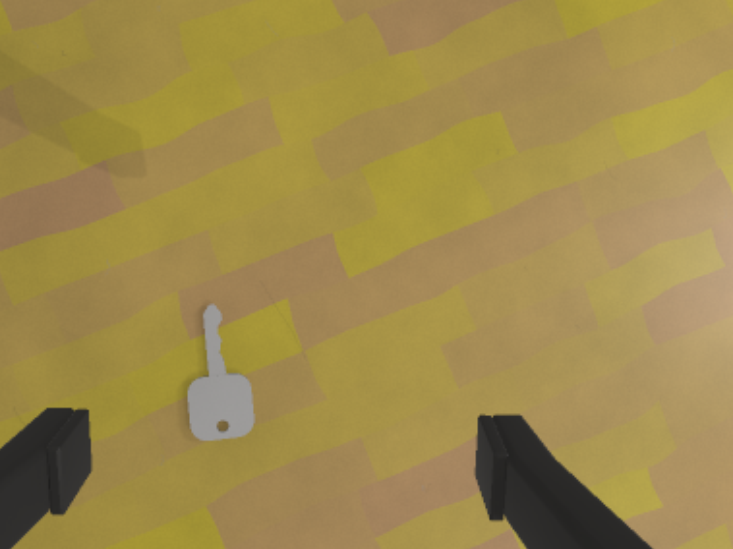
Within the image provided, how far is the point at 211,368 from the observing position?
0.872 feet

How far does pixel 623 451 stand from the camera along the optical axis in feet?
0.956

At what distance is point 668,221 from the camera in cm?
29.9

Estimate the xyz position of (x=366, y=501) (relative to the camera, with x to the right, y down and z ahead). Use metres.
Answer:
(0.000, 0.078, 0.275)

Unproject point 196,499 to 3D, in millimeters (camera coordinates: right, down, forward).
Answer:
(-57, 75, 265)

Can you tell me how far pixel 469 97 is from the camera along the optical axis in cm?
28.8

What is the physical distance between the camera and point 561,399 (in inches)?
11.36

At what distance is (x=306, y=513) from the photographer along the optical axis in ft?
0.890

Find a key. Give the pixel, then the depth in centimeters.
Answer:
[219, 391], 26.5 centimeters

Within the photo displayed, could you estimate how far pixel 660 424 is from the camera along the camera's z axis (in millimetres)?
294

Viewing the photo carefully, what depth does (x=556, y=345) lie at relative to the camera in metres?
0.289
